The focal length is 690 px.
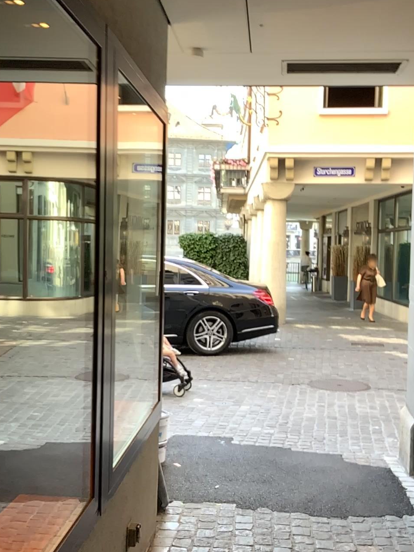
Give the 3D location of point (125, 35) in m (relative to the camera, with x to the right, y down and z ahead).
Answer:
(-0.31, -0.90, 2.60)

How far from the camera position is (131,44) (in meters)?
2.70

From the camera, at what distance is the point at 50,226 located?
2.26 meters

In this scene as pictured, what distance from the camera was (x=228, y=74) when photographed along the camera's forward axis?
4.29 meters

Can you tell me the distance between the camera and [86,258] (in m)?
2.28

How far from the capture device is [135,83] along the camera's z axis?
9.28 ft

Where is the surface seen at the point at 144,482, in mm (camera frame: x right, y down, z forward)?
(-291, 963, 3244)

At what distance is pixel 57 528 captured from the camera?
201 centimetres

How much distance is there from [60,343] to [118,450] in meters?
0.87

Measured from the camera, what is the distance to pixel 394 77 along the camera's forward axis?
4.48 meters

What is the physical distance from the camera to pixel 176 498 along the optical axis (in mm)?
4068

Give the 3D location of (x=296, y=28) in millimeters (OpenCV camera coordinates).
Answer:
(456, -1254, 3506)

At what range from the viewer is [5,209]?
2286 millimetres

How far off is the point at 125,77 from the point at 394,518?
276 centimetres
